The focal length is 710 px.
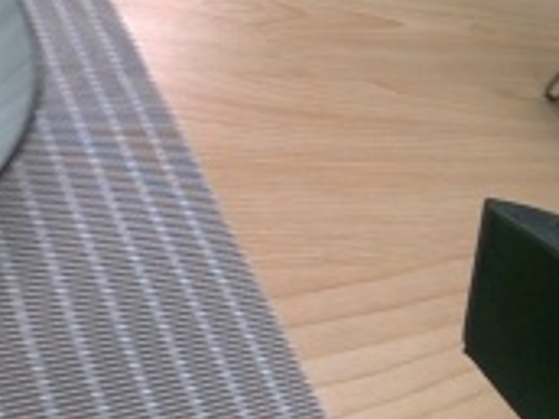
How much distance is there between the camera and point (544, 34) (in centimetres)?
50.0

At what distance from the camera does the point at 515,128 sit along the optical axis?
382 mm

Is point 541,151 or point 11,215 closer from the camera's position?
point 11,215

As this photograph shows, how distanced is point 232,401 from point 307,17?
222 mm

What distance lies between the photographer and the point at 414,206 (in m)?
0.293

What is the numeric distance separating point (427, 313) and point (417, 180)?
7.1 cm

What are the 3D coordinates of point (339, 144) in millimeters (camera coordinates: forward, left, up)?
(295, -23, 27)

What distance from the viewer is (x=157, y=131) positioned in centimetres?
24.3

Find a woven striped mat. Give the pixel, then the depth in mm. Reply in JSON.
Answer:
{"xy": [144, 352], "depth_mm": 184}

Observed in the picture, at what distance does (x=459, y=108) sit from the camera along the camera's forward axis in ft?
1.207

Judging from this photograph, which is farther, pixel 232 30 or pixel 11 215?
pixel 232 30

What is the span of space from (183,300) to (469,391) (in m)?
0.100

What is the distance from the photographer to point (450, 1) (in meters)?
0.460

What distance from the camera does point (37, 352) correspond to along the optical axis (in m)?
0.167

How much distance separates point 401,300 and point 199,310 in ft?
0.261

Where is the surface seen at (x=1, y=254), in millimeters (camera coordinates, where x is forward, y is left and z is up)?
(179, 74, -12)

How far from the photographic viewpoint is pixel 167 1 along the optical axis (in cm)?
30.3

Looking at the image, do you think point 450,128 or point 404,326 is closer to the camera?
point 404,326
